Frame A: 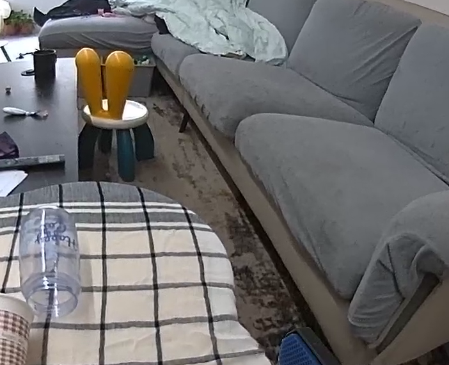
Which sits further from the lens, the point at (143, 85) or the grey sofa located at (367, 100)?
point at (143, 85)
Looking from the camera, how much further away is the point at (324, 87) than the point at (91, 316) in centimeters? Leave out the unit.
132.9
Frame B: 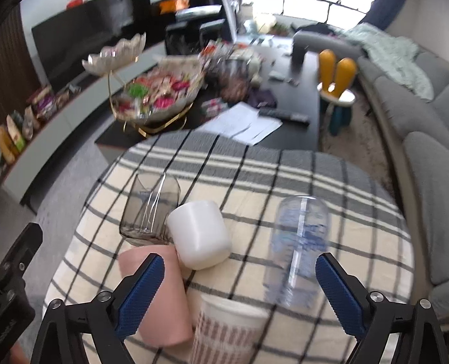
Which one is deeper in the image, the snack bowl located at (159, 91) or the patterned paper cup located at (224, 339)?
snack bowl
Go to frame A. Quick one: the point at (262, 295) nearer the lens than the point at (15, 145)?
No
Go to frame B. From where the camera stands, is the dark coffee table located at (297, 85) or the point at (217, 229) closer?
point at (217, 229)
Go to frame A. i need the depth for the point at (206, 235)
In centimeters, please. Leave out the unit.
54.2
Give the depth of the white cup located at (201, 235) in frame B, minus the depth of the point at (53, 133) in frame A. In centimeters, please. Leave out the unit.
-74.0
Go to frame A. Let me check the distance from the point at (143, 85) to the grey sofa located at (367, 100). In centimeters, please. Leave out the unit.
138.1
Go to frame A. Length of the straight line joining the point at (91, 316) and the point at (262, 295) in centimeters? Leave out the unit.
81.5
